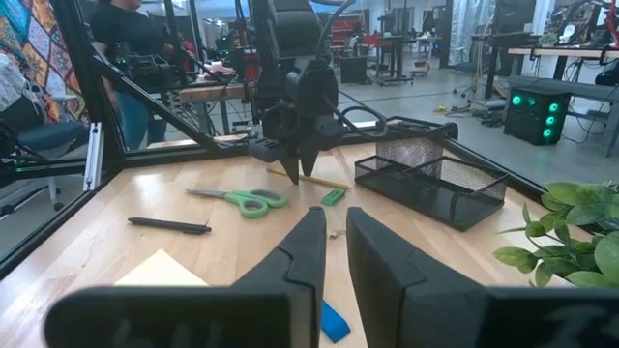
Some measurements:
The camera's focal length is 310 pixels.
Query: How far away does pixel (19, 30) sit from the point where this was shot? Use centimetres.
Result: Depth: 264.0 centimetres.
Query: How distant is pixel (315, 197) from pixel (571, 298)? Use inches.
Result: ~19.3 inches
